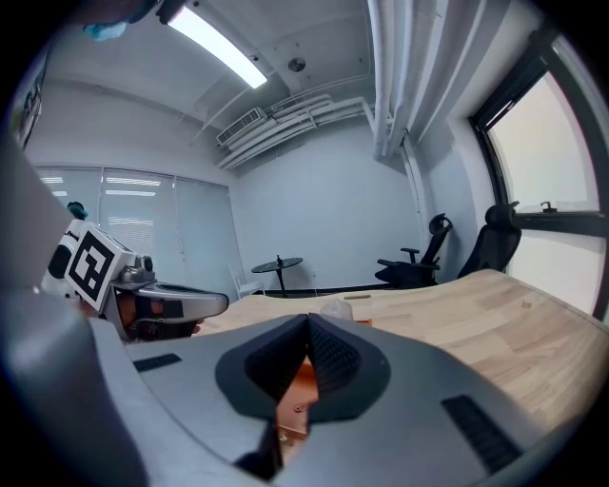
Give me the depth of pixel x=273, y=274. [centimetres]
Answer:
The camera is 261.5 cm from pixel x=273, y=274.
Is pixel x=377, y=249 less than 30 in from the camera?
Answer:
no
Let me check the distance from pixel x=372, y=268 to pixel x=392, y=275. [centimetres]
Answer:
The distance is about 72.8 cm.
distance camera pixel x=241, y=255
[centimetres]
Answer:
Approximately 275.6 cm.
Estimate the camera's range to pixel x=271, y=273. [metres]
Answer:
It's roughly 2.623 m from the lens.
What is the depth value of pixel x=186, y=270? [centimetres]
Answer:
Depth: 170.7 cm.
